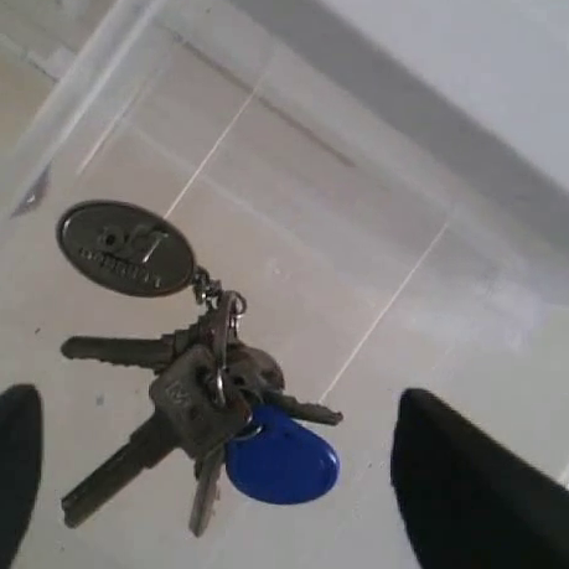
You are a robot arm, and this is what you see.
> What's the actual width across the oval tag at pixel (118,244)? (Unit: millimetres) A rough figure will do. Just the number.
23
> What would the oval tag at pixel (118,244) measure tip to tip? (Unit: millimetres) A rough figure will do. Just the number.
38
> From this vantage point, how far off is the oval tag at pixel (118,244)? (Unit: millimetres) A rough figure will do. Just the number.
163
